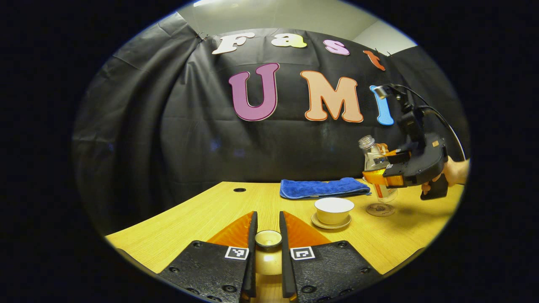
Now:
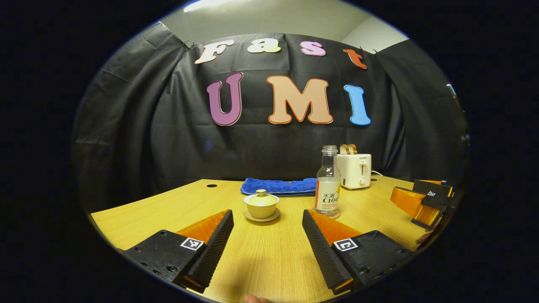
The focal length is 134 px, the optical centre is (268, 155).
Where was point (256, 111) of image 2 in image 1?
[289, 106]
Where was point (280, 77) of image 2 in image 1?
[313, 72]
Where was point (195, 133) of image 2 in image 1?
[215, 129]
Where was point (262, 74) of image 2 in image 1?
[293, 68]
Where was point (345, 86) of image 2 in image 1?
[371, 87]
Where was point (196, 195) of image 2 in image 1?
[228, 203]
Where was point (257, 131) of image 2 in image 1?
[290, 128]
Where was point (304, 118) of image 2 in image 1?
[338, 116]
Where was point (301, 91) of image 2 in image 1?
[334, 89]
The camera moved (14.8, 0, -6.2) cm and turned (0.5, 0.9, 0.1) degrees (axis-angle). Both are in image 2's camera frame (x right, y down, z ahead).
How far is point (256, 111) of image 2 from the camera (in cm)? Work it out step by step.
Same point in image 1: (289, 106)
Lens distortion: too large to triangulate
Estimated depth ≈ 64.6 cm
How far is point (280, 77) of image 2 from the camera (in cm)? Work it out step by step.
Same point in image 1: (313, 72)
Lens distortion: too large to triangulate
Estimated depth ≈ 60.8 cm
